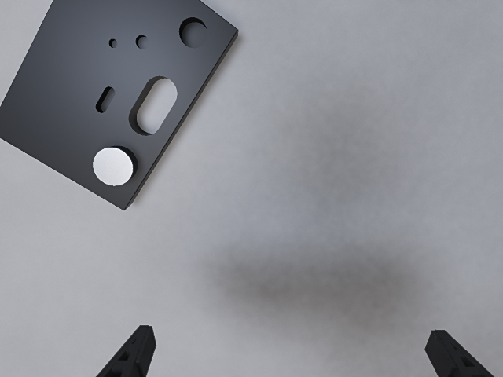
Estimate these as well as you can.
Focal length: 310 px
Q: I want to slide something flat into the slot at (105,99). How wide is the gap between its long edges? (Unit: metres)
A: 0.006
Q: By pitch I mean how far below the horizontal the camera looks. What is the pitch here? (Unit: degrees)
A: 75
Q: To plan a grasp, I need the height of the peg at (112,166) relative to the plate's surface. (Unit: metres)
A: 0.010
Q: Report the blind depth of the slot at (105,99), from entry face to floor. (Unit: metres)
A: 0.007
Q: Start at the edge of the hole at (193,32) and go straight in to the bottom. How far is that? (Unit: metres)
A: 0.010
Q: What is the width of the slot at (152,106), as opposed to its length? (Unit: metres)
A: 0.018
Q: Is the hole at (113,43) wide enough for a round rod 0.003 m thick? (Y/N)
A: Y
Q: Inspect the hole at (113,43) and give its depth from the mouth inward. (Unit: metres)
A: 0.004
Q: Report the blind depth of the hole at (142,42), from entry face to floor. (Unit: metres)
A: 0.005
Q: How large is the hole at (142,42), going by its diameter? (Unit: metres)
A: 0.007
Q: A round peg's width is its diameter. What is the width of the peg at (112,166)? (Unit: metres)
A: 0.021
